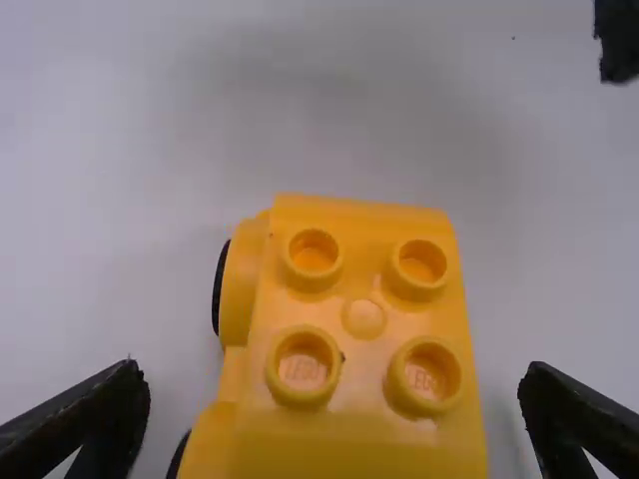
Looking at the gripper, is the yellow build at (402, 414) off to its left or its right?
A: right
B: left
A
